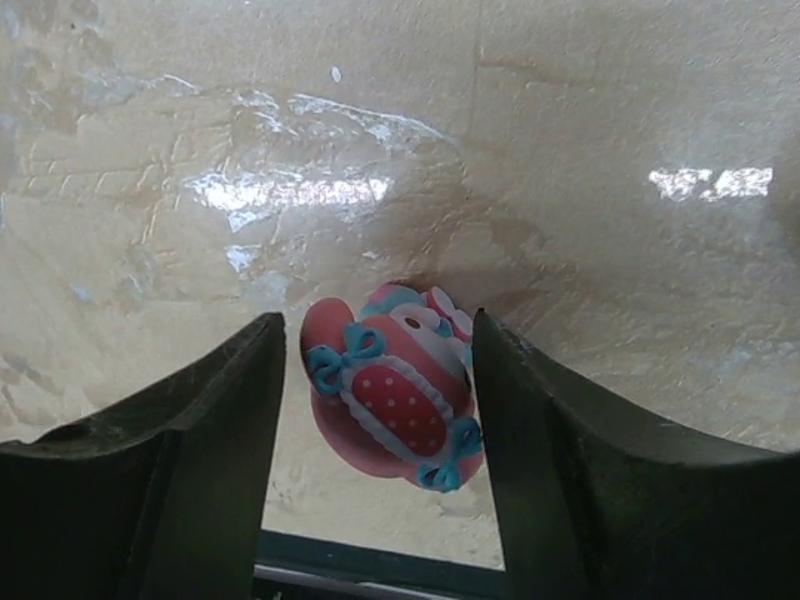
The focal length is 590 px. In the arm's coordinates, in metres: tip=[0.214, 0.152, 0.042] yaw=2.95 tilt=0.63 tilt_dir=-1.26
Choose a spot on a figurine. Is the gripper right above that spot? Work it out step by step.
Figurine: at (388, 371)
Spot straight below the gripper: (376, 323)
Error right in the picture ≈ 0.009 m
Error up in the picture ≈ -0.001 m
Picture right, in the arm's axes = (cos(yaw), sin(yaw)) = (cos(2.95), sin(2.95)) = (-0.982, 0.190)
Picture up, in the arm's axes = (-sin(yaw), cos(yaw)) = (-0.190, -0.982)
Move = error right × picture right + error up × picture up = 0.009 × (-0.982, 0.190) + (-0.001) × (-0.190, -0.982) = (-0.009, 0.003) m
New position = tip + move = (0.214, 0.152) + (-0.009, 0.003) = (0.205, 0.155) m
Distance to move = √((-0.009)² + 0.003²) = 0.009 m
Lined up (within 0.02 m)? 0.009 < 0.02, so yes
